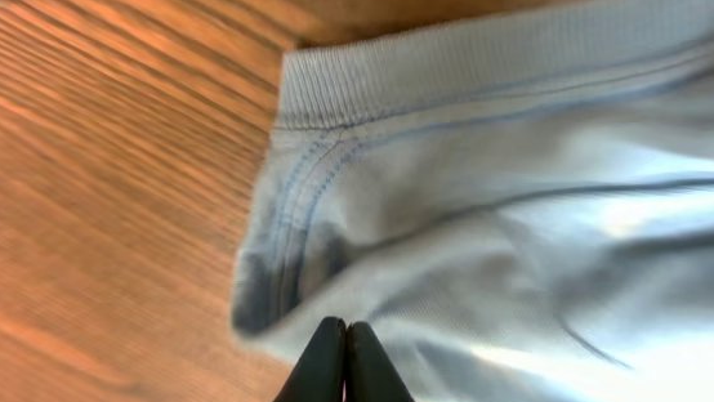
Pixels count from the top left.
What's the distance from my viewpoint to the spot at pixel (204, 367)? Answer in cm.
15.9 cm
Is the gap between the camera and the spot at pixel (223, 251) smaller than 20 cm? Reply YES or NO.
YES
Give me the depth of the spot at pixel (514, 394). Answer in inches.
5.0 in
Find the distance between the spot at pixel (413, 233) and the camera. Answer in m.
0.113 m
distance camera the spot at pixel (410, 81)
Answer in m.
0.099 m
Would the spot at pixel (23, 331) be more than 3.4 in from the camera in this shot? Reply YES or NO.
YES
